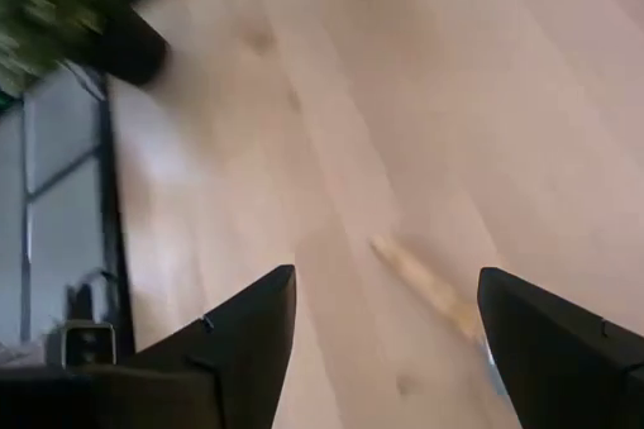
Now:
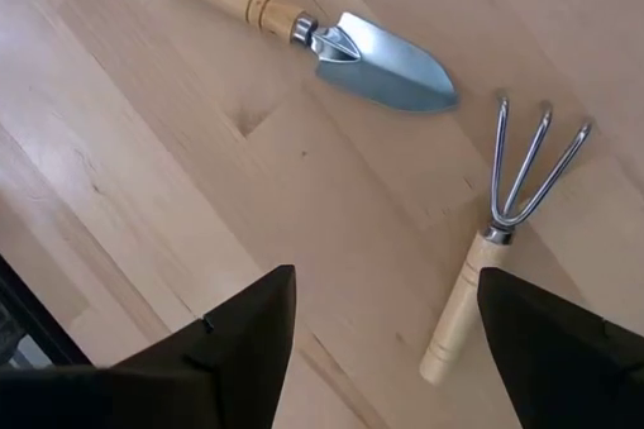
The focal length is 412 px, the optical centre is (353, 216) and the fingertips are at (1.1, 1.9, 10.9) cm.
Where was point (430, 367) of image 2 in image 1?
out of view
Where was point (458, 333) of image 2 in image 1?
out of view
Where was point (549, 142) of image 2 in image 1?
out of view
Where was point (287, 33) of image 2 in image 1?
[474, 340]
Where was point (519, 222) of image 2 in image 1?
out of view
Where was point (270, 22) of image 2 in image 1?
[460, 323]
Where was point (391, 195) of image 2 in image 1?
out of view
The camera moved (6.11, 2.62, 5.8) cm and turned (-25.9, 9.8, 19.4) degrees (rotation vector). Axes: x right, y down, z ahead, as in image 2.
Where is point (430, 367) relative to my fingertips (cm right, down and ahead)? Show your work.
Match in image 1: out of view, so can't triangulate
Estimated depth ≈ 22.6 cm
Right of the camera = (x - centre x) · depth / focal length = (430 - 353) · 22.6 / 412 = 4.2 cm
Down from the camera = (y - centre y) · depth / focal length = (367 - 216) · 22.6 / 412 = 8.3 cm
Offset = (right, down, depth) - fingertips = (4.2, 8.3, 22.6) - (1.1, 1.9, 10.9) = (3.1, 6.4, 11.7) cm
Is that point where the fingertips would close? no
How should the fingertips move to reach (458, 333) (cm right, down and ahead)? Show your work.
Match in image 1: out of view, so can't triangulate
Estimated depth ≈ 21.0 cm
Right of the camera = (x - centre x) · depth / focal length = (458 - 353) · 21.0 / 412 = 5.4 cm
Down from the camera = (y - centre y) · depth / focal length = (333 - 216) · 21.0 / 412 = 6.0 cm
Offset = (right, down, depth) - fingertips = (5.4, 6.0, 21.0) - (1.1, 1.9, 10.9) = (4.3, 4.1, 10.1) cm
Is that point where the fingertips would close? no
